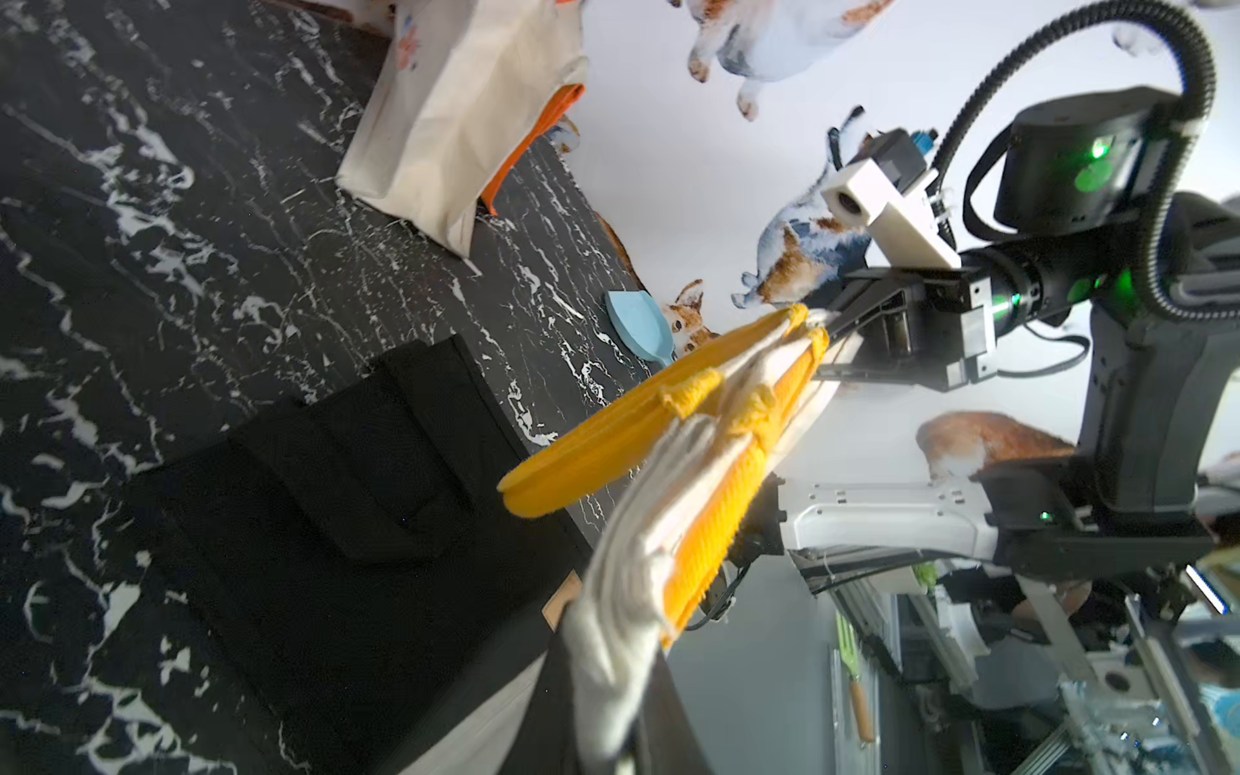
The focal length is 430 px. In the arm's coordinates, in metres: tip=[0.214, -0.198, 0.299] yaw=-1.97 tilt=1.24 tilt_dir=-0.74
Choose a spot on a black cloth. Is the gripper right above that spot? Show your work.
Black cloth: at (338, 539)
Where the gripper would land: (276, 683)
Gap right in the picture ≈ 0.005 m
Gap up in the picture ≈ 0.079 m
Picture right, in the arm's axes = (cos(yaw), sin(yaw)) = (cos(-1.97), sin(-1.97)) = (-0.389, -0.921)
Picture up, in the arm's axes = (-sin(yaw), cos(yaw)) = (0.921, -0.389)
Move = gap right × picture right + gap up × picture up = 0.005 × (-0.389, -0.921) + 0.079 × (0.921, -0.389) = (0.071, -0.035) m
Target = tip + move = (0.214, -0.198) + (0.071, -0.035) = (0.285, -0.233) m
Distance to move = √(0.071² + (-0.035)²) = 0.079 m
Lined up (within 0.02 m)? 0.079 ≥ 0.02, so no
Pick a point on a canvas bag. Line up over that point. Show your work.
Canvas bag: at (484, 66)
Where the gripper would land: (276, 683)
Gap right in the picture ≈ -0.041 m, after correcting for the viewing angle (in raw pixels, the point is right of the landing spot)
Gap up in the picture ≈ 0.418 m
Picture right, in the arm's axes = (cos(yaw), sin(yaw)) = (cos(-1.97), sin(-1.97)) = (-0.389, -0.921)
Picture up, in the arm's axes = (-sin(yaw), cos(yaw)) = (0.921, -0.389)
Move = gap right × picture right + gap up × picture up = -0.041 × (-0.389, -0.921) + 0.418 × (0.921, -0.389) = (0.401, -0.125) m
Target = tip + move = (0.214, -0.198) + (0.401, -0.125) = (0.615, -0.323) m
Distance to move = √(0.401² + (-0.125)²) = 0.420 m
Lined up before the move (within 0.02 m)? 0.420 ≥ 0.02, so no
